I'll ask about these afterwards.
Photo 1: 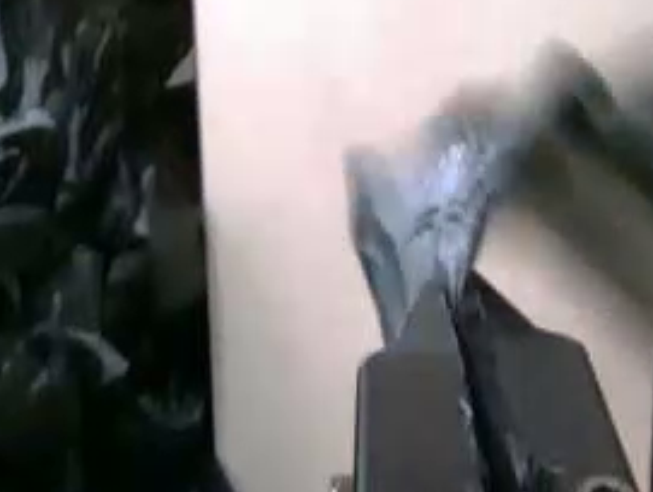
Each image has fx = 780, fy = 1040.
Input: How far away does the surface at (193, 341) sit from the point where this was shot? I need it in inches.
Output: ~31.2 in
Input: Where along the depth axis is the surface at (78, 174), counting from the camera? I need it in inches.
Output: ~30.2 in
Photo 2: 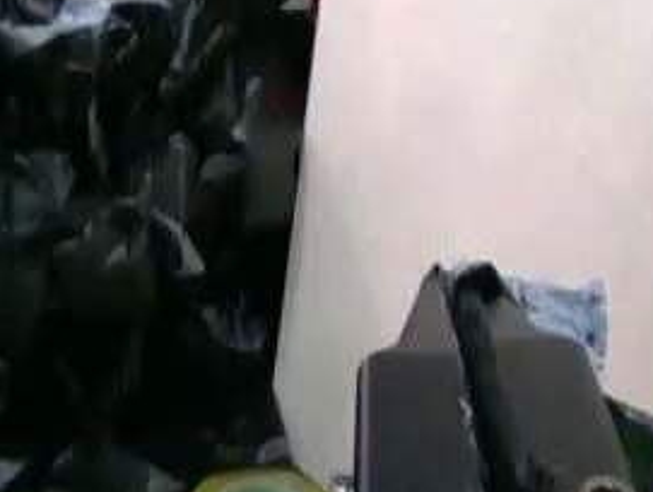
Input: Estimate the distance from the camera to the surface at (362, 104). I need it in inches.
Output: ~27.7 in
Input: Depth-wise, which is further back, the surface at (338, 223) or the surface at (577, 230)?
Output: the surface at (338, 223)
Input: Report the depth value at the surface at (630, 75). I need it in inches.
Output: ~20.6 in
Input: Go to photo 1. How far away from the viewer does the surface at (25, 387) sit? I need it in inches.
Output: ~26.1 in
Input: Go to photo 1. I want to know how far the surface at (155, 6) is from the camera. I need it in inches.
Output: ~33.1 in
